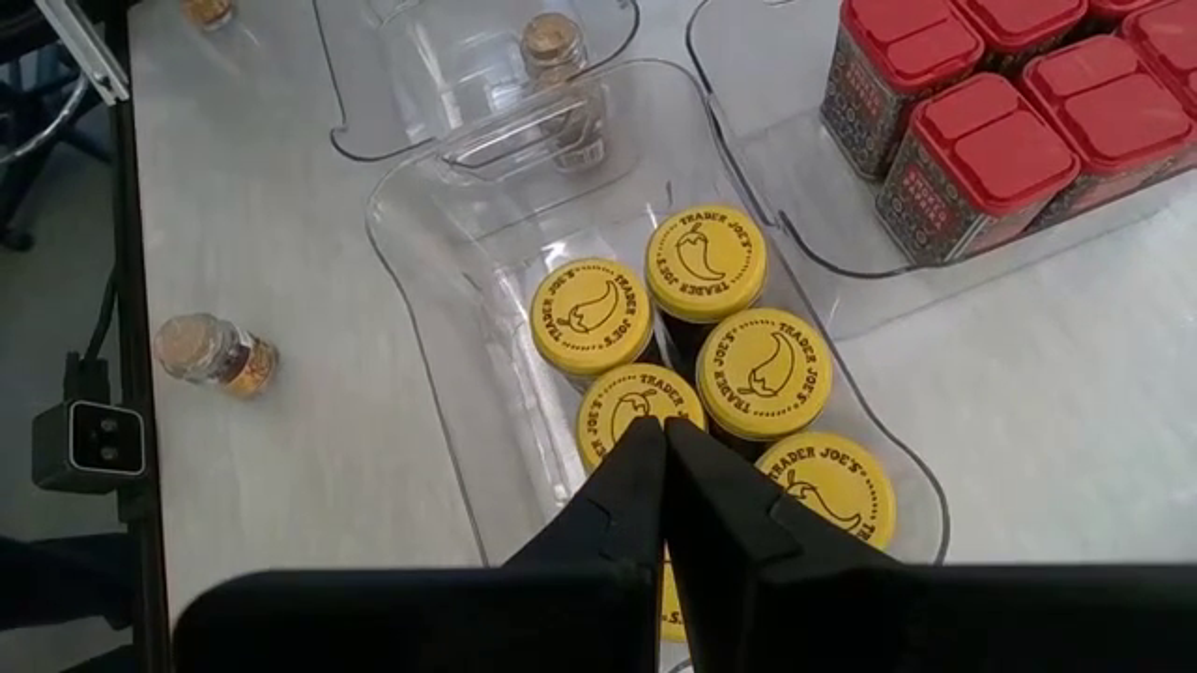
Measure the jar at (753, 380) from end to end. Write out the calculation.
Real span ≈ 5.2 cm
Opposite edges: (707, 412), (820, 336)
Span in the image = √((820 − 707)² + (412 − 336)²) = 136 px
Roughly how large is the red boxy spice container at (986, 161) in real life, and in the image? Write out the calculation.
Real span ≈ 9.0 cm
Opposite edges: (894, 237), (1034, 110)
Span in the image = √((1034 − 894)² + (237 − 110)²) = 189 px
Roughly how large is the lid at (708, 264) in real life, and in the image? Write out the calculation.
Real span ≈ 4.8 cm
Opposite edges: (646, 264), (765, 264)
Span in the image = 765 − 646 = 119 px
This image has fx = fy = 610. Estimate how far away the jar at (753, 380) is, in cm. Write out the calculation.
Depth = focal length × real span ÷ span in the image = 610 × 5.2 ÷ 136 = 23.3 cm
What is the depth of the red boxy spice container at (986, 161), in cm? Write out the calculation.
Depth = focal length × real span ÷ span in the image = 610 × 9.0 ÷ 189 = 29.0 cm
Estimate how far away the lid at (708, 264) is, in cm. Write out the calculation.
Depth = focal length × real span ÷ span in the image = 610 × 4.8 ÷ 119 = 24.6 cm
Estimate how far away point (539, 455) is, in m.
0.344
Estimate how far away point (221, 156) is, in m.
0.463
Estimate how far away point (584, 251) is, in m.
0.383
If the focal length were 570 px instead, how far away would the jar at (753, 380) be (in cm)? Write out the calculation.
Depth = focal length × real span ÷ span in the image = 570 × 5.2 ÷ 136 = 21.8 cm
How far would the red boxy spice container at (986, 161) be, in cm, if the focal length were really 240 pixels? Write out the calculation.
Depth = focal length × real span ÷ span in the image = 240 × 9.0 ÷ 189 = 11.4 cm
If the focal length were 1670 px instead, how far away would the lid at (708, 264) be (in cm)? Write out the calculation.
Depth = focal length × real span ÷ span in the image = 1670 × 4.8 ÷ 119 = 67.4 cm
